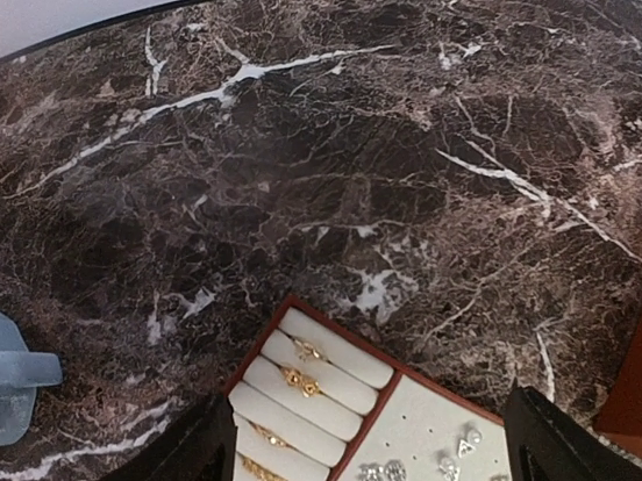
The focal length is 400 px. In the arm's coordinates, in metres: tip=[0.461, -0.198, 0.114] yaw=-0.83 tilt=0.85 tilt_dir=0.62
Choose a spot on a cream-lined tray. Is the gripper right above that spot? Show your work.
Cream-lined tray: at (361, 416)
Where the gripper would land: (348, 398)
Error right in the picture ~ 0.006 m
Error up in the picture ~ -0.008 m
Picture right, in the arm's axes = (cos(yaw), sin(yaw)) = (cos(-0.83), sin(-0.83)) = (0.675, -0.738)
Picture up, in the arm's axes = (-sin(yaw), cos(yaw)) = (0.738, 0.675)
Move = error right * picture right + error up * picture up = 0.006 * (0.675, -0.738) + (-0.008) * (0.738, 0.675) = (-0.002, -0.010) m
Goal = tip + move = (0.461, -0.198) + (-0.002, -0.010) = (0.459, -0.208) m
Length of the move = sqrt((-0.002)**2 + (-0.010)**2) = 0.010 m
Lined up (within 0.02 m)? 0.010 < 0.02, so yes
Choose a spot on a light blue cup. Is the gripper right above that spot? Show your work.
Light blue cup: at (44, 370)
Where the gripper would land: (348, 398)
Error right in the picture ~ -0.144 m
Error up in the picture ~ -0.004 m
Picture right, in the arm's axes = (cos(yaw), sin(yaw)) = (cos(-0.83), sin(-0.83)) = (0.675, -0.738)
Picture up, in the arm's axes = (-sin(yaw), cos(yaw)) = (0.738, 0.675)
Move = error right * picture right + error up * picture up = -0.144 * (0.675, -0.738) + (-0.004) * (0.738, 0.675) = (-0.100, 0.104) m
Goal = tip + move = (0.461, -0.198) + (-0.100, 0.104) = (0.361, -0.094) m
Length of the move = sqrt((-0.100)**2 + 0.104**2) = 0.144 m
Lined up (within 0.02 m)? 0.144 >= 0.02, so no
